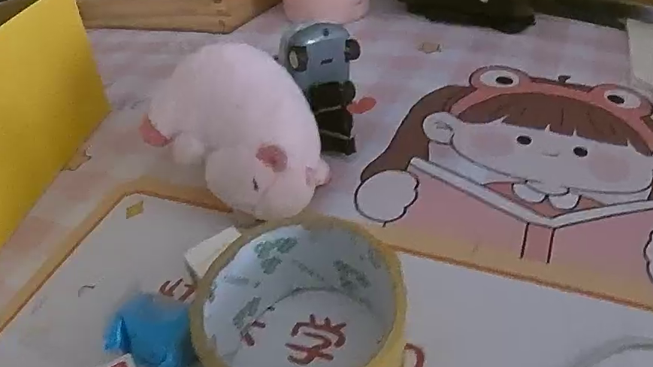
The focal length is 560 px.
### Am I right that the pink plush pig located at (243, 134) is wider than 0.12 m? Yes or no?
No

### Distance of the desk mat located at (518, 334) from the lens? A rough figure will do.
Approximately 0.24 m

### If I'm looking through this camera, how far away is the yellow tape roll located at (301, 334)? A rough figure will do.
Approximately 0.25 m

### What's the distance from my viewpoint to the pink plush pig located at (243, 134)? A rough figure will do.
Approximately 0.27 m

